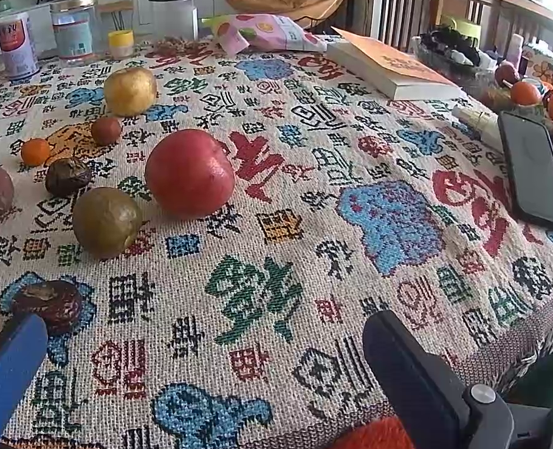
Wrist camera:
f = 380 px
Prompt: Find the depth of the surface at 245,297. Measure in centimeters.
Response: I'd say 23.4 cm.

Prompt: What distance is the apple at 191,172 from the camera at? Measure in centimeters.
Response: I'd say 24.7 cm.

